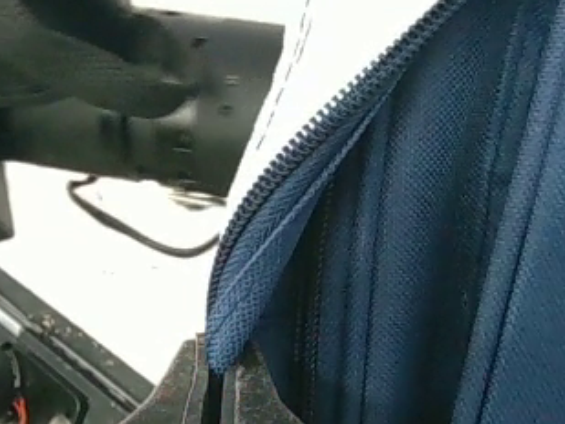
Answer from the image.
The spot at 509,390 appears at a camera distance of 13.0 cm.
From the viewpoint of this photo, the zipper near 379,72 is 12.4 cm away.
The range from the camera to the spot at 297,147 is 12.1 cm.
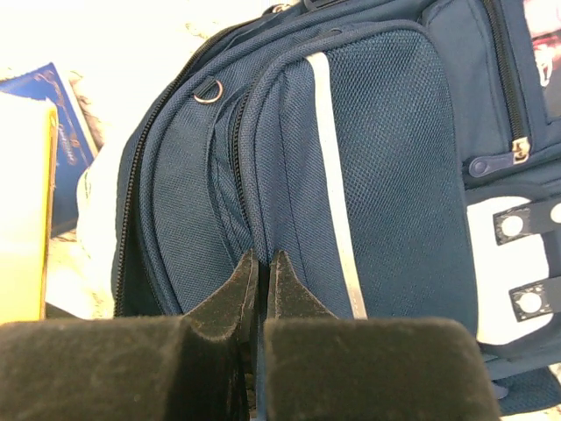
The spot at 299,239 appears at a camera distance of 14.3 cm.
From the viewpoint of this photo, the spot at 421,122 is 14.3 cm away.
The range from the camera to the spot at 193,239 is 15.1 cm.
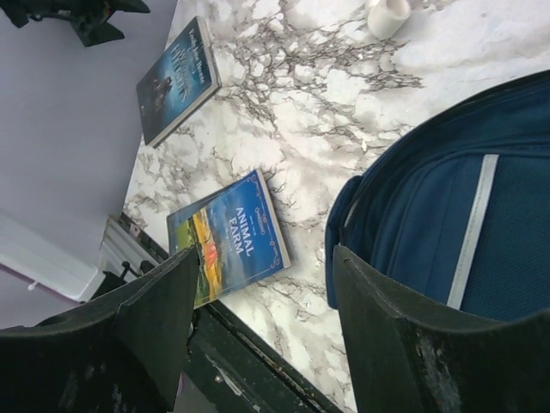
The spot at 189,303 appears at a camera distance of 13.0 cm.
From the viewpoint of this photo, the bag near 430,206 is 28.2 cm away.
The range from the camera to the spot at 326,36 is 44.2 cm.
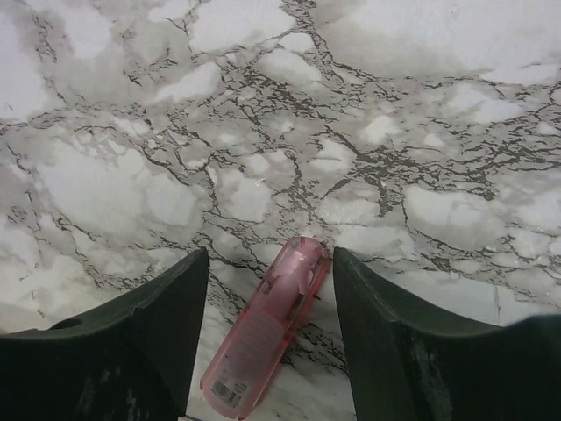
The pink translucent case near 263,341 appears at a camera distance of 14.5 cm.
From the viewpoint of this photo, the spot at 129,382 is 6.9 cm away.
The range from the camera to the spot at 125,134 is 19.4 cm.
